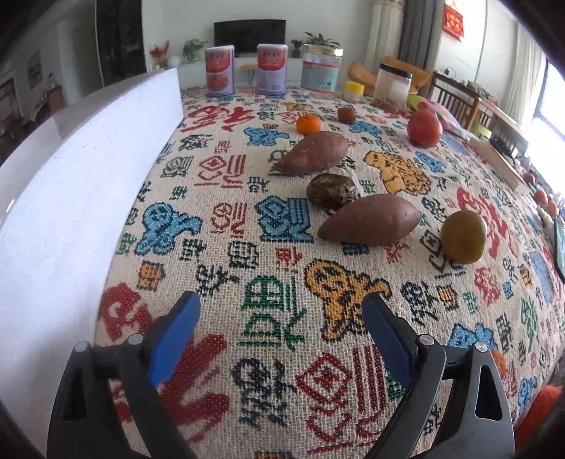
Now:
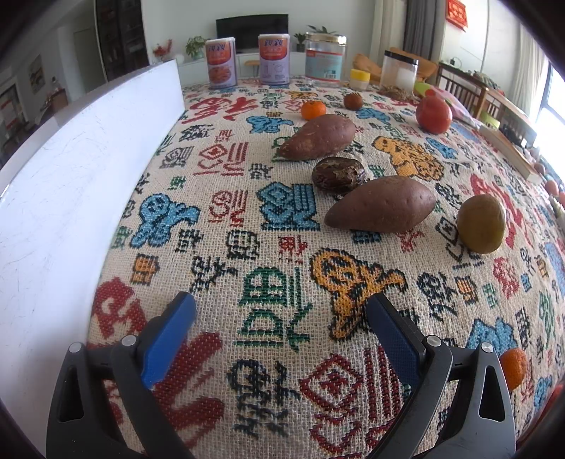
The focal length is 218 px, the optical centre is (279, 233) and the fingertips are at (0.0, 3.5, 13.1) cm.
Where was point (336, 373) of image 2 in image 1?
[328, 370]
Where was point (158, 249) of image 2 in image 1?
[163, 257]
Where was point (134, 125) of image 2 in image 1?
[137, 134]
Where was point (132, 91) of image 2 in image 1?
[136, 101]
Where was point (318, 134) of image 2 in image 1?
[313, 151]
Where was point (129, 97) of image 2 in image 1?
[134, 106]
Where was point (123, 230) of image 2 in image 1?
[127, 237]
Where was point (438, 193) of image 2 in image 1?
[424, 207]
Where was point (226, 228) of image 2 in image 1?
[227, 239]
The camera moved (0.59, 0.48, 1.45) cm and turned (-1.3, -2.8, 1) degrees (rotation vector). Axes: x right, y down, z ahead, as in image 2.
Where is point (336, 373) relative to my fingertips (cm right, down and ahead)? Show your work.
Same point in image 1: (328, 370)
Lens distortion: too large to triangulate
Depth ≈ 9.0 cm
Right of the camera ≈ 2.8 cm
Down from the camera ≈ 7.0 cm
From the fingertips = (right, down, depth) − fingertips = (2.8, 7.0, 9.0) − (0.0, 3.5, 13.1) = (2.8, 3.5, -4.1) cm
If I closed now, would that point be between the fingertips? no
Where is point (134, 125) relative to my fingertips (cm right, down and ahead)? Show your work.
Same point in image 1: (137, 134)
Lens distortion: too large to triangulate
Depth ≈ 16.2 cm
Right of the camera ≈ -14.6 cm
Down from the camera ≈ -10.8 cm
From the fingertips = (right, down, depth) − fingertips = (-14.6, -10.8, 16.2) − (0.0, 3.5, 13.1) = (-14.6, -14.3, 3.1) cm
If I closed now, would that point be between the fingertips? no
